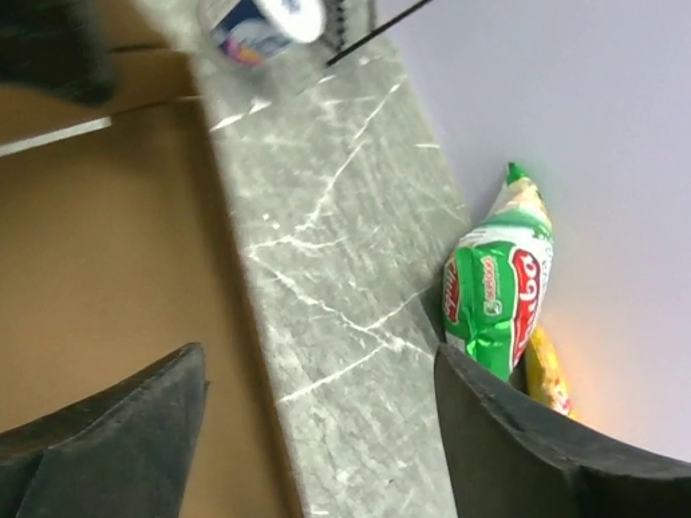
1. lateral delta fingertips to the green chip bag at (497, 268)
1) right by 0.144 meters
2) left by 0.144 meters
1)
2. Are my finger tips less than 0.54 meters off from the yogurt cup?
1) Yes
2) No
1)
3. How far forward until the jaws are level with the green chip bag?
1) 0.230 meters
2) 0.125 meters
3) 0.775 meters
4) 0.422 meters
1)
